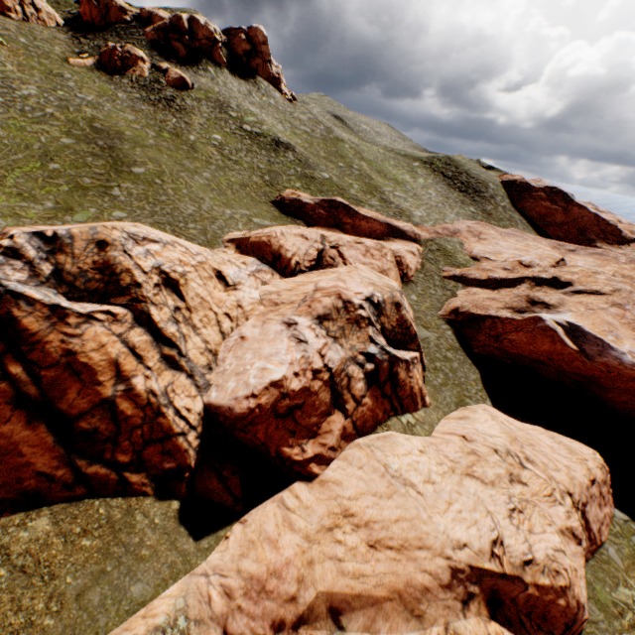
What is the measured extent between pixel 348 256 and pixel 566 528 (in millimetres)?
23110

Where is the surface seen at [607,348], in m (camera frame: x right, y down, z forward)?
(21.77, 2.34, 23.81)

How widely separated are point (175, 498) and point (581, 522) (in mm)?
20956

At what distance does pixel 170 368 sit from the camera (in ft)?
50.2

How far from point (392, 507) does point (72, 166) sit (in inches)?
1383

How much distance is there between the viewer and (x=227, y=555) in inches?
509

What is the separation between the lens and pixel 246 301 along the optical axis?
21.3 meters

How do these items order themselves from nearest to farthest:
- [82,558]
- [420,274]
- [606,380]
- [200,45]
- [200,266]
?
[82,558] < [200,266] < [606,380] < [420,274] < [200,45]

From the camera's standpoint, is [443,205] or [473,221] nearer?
[473,221]

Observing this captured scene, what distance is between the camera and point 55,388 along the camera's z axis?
12.5m

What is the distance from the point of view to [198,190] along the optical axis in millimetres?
31203

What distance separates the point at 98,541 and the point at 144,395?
5512mm

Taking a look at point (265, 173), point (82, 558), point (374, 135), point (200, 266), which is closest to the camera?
point (82, 558)

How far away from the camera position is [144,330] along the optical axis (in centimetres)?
1477

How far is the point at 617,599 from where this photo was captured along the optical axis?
666 inches

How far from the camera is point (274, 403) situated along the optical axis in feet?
48.4

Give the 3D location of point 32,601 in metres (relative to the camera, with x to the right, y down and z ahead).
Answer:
(-9.60, 9.56, 10.68)

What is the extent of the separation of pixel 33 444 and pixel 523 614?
20.9m

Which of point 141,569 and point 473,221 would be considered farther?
point 473,221

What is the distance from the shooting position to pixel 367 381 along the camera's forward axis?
1769cm

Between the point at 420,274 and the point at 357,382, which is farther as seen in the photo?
the point at 420,274

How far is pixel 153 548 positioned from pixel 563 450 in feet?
78.1

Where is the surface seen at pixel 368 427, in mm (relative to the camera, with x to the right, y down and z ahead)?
(2869, 6156, 17828)
